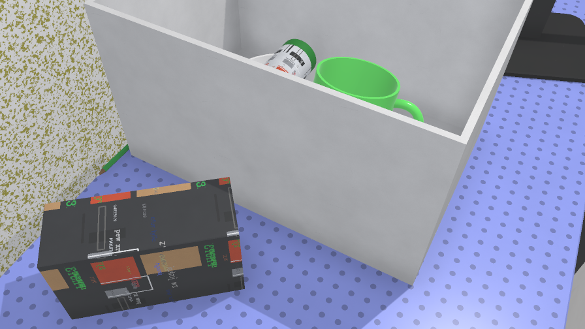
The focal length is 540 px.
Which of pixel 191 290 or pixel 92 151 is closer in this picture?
pixel 191 290

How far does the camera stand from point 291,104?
0.47 m

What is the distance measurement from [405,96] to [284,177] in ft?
0.87

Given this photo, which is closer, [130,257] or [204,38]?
[130,257]

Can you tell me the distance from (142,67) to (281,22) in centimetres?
27.0

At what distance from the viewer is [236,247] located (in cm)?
50.2

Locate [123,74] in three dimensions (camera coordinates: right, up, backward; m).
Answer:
(-0.180, 0.095, -0.571)

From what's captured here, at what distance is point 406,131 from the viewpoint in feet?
1.40

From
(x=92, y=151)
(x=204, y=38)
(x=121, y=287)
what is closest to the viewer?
(x=121, y=287)

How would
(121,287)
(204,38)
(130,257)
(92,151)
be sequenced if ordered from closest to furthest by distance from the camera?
1. (130,257)
2. (121,287)
3. (204,38)
4. (92,151)

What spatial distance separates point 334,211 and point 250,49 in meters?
0.37

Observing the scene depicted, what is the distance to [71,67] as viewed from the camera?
89.0cm

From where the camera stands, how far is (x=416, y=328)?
54.1 cm

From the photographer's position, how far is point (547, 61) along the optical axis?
0.81 metres

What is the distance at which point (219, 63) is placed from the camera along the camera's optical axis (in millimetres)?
482

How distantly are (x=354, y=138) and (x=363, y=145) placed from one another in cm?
1.0

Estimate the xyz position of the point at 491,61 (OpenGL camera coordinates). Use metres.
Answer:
(0.235, 0.122, -0.635)

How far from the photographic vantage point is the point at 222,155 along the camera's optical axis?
0.58 m

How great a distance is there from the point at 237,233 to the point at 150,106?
0.628 feet

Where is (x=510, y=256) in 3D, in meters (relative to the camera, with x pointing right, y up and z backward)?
(0.242, -0.103, -0.597)

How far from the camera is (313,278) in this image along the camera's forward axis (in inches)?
22.65

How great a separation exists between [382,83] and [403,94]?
13.7 centimetres

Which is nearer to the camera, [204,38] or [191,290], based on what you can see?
[191,290]
